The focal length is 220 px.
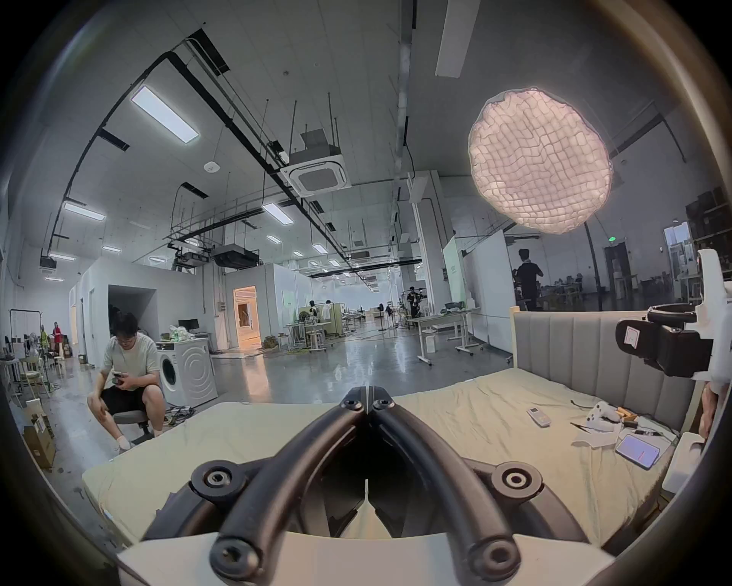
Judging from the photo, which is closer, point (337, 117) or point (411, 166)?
point (337, 117)

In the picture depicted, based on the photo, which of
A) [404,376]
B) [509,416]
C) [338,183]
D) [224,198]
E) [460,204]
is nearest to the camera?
[509,416]

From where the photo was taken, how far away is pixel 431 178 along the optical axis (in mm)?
6308

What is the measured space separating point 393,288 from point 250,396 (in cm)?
576.9

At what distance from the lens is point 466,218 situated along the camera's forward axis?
23.638 ft

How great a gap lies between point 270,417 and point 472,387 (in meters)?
1.105

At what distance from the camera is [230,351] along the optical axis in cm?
615.6

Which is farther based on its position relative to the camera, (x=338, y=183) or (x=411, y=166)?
(x=411, y=166)

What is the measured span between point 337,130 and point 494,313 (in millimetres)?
5169

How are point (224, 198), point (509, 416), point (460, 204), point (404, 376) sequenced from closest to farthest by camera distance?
point (509, 416), point (404, 376), point (224, 198), point (460, 204)

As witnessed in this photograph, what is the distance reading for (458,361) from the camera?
303.4 cm

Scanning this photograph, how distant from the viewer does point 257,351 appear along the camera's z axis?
242.02 inches

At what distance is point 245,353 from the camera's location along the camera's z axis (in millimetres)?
5777

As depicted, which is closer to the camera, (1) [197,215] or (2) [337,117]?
(2) [337,117]

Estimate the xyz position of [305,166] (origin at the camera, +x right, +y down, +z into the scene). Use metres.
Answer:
(-0.953, -1.987, 2.943)

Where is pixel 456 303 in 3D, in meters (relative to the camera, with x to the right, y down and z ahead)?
(1.682, 0.177, 3.825)

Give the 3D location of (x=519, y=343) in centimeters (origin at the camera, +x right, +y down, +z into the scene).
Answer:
(92.1, 30.2, 108.3)

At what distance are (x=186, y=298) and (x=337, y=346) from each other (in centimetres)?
564.8

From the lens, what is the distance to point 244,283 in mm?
6977

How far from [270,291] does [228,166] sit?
4.153m

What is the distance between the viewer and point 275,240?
7.696m

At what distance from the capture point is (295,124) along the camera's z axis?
12.413ft

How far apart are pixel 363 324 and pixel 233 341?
184.13 inches
